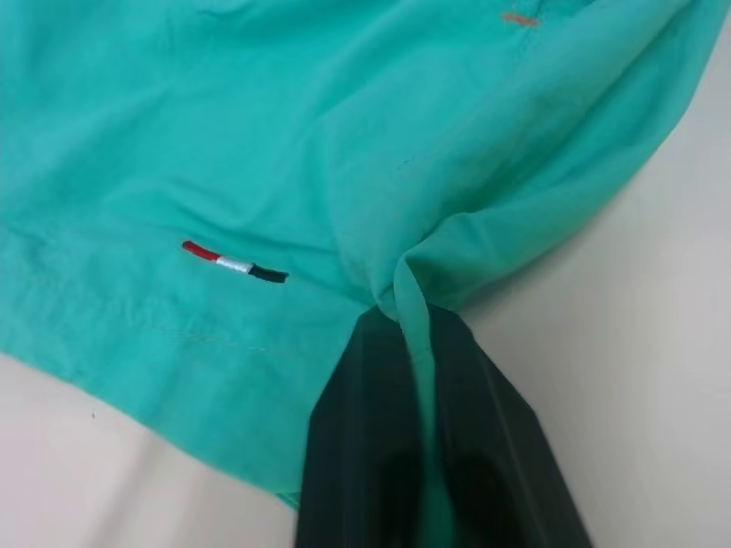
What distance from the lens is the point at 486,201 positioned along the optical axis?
0.10 metres

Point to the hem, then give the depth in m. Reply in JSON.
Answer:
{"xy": [406, 298], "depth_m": 0.075}

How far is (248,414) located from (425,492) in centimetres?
4.7

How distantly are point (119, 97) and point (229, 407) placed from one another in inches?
4.55

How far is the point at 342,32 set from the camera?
0.478ft

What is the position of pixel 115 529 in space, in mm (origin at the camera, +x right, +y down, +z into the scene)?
(-56, 57, 100)

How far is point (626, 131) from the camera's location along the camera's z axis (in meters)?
0.12

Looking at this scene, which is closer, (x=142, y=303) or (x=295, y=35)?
(x=142, y=303)

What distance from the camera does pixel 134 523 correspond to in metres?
0.10

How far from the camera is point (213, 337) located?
106mm

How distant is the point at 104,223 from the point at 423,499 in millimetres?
117

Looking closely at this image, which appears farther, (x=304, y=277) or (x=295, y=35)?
(x=295, y=35)

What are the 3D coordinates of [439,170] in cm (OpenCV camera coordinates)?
(1.6, -2.3, 9.7)

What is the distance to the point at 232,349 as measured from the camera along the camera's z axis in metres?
0.10

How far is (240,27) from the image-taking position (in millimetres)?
149

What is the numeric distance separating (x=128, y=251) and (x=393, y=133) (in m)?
0.08

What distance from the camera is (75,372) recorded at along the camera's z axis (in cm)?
10.7
